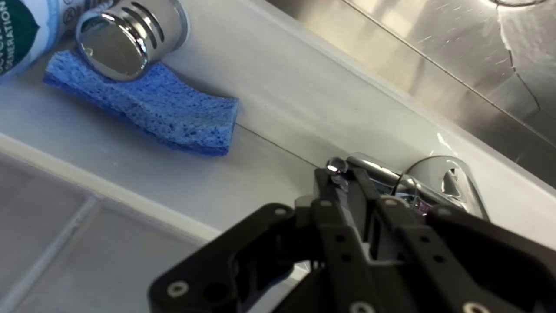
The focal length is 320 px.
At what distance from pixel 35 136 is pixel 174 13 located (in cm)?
11.0

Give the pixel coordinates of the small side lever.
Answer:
(336, 165)

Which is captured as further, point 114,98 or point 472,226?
point 114,98

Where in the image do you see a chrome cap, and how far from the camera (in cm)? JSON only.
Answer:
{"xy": [117, 43], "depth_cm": 17.7}

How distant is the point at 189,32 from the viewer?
0.727 ft

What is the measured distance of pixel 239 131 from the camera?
0.267 m

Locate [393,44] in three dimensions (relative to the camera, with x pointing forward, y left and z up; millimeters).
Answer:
(373, -132, 132)

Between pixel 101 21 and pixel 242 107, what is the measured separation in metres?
0.112

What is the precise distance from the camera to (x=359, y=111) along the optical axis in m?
0.243

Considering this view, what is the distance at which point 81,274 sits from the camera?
164 millimetres

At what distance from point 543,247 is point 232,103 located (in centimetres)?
20.2

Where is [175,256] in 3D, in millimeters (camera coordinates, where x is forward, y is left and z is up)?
(188, 62, -58)

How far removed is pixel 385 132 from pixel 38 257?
235mm

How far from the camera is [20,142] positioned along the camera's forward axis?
0.577 ft

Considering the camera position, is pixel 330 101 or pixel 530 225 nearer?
pixel 330 101

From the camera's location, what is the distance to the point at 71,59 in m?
0.181

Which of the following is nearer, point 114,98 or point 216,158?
point 114,98

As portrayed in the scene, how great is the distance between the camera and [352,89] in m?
0.232

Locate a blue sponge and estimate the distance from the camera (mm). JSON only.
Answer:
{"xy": [152, 113], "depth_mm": 195}

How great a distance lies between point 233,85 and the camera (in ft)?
0.803
